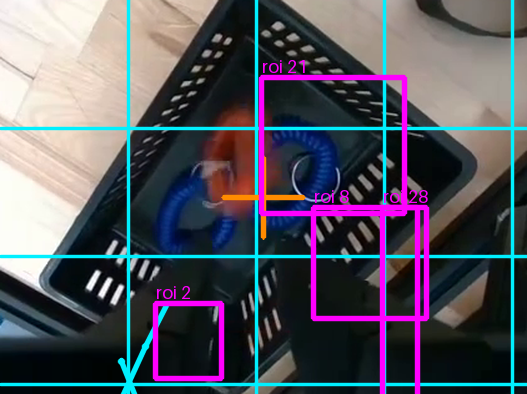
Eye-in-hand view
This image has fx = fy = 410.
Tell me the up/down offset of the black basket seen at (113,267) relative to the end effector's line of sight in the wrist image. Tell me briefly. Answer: 58 mm down.
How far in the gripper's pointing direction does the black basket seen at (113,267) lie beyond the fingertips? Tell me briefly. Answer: Estimated 84 mm.
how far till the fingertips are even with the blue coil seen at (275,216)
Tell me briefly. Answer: 95 mm.
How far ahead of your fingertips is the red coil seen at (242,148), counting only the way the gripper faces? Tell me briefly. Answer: Around 97 mm forward.
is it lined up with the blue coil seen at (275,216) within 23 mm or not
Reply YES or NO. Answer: NO.
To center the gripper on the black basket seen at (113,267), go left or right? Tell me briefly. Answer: Looks like left.
